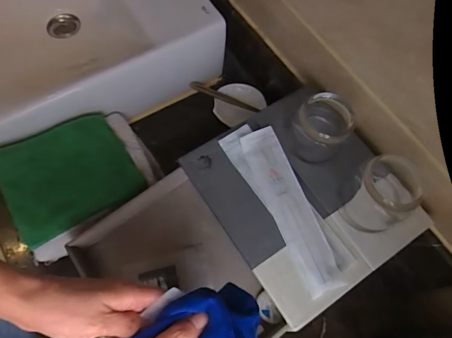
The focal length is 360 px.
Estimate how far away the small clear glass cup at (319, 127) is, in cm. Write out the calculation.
Edge pixels: (322, 91), (322, 161)
Physical size ≈ 8.9 cm
Apparent size = 161 − 91 = 70 px
Distance from the camera = focal length × physical size / apparent size = 360 × 8.9 / 70 = 45.8 cm
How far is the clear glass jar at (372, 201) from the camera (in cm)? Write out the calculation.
Edge pixels: (405, 158), (362, 231)
Physical size ≈ 9.9 cm
Apparent size = √((405 − 362)² + (231 − 158)²) = 85 px
Distance from the camera = focal length × physical size / apparent size = 360 × 9.9 / 85 = 41.9 cm
